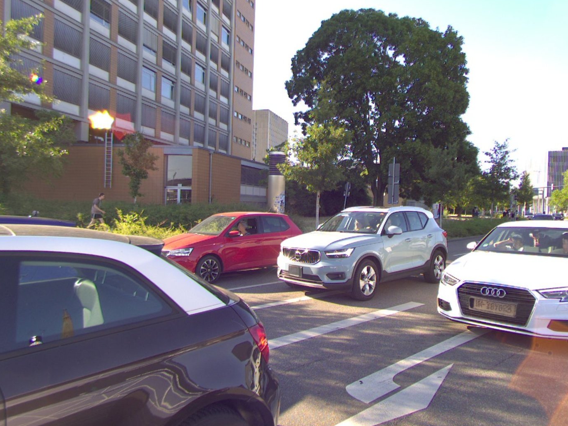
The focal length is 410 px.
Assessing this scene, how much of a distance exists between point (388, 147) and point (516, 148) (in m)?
9.94

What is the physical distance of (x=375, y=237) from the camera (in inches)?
293

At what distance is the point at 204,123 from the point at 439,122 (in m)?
29.4

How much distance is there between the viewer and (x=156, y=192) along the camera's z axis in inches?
1091

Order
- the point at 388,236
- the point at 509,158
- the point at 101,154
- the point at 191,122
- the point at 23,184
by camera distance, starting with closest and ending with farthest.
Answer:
the point at 388,236
the point at 23,184
the point at 101,154
the point at 509,158
the point at 191,122

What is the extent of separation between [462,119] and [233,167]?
18772mm

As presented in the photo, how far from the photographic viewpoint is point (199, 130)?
5095 centimetres

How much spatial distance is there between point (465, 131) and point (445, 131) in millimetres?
1828

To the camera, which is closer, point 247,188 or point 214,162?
point 214,162

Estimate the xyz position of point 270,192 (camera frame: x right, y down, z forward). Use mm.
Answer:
(-755, -1090, 22536)

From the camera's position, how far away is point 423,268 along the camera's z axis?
8.48 metres

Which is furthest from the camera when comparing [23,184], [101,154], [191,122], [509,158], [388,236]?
[191,122]

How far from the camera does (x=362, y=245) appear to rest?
23.2 feet

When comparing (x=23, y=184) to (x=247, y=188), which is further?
(x=247, y=188)

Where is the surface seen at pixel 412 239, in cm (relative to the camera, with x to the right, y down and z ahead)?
(253, 51, 816)

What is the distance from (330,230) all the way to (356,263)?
3.41 ft

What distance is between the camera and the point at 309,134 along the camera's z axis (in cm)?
1537

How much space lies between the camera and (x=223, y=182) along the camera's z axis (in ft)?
99.9

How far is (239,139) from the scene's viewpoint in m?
62.7

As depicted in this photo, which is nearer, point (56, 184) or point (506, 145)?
point (56, 184)

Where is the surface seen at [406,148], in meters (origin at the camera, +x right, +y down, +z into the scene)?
(9.54, -4.82, 31.98)

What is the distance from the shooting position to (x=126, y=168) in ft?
69.9

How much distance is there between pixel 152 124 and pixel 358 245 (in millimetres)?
38892
